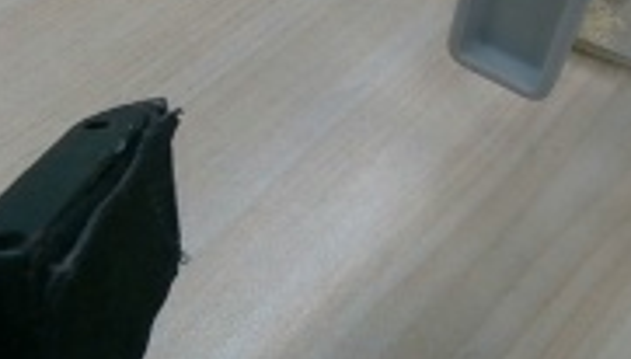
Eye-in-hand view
How much further from the camera does point (256, 116) appear to be than point (19, 273)? Report lengths in m. A rough figure will do. Return JSON. -> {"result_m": 0.10}
Which one is less deep in the scene, point (284, 36) or point (238, 207)? Return JSON. -> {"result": "point (238, 207)"}
How far into the scene is point (374, 141), counting from the camera? Report lengths in m. A rough figure will do. Return JSON. -> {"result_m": 0.16}
Please report the distance between the lens and point (590, 81). Report lengths in m. A rough figure will do. Return JSON. -> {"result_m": 0.17}
